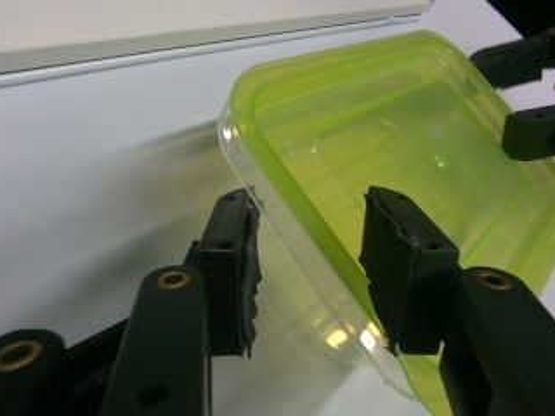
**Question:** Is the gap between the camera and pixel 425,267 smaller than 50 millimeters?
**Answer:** No.

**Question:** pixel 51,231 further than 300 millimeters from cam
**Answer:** No.

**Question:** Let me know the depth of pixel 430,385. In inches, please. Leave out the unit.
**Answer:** 3.4

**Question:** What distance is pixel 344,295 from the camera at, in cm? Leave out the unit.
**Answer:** 9.8

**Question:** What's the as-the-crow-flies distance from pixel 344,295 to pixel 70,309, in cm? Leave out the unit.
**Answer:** 8.0

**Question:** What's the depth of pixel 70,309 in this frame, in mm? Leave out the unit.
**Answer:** 111

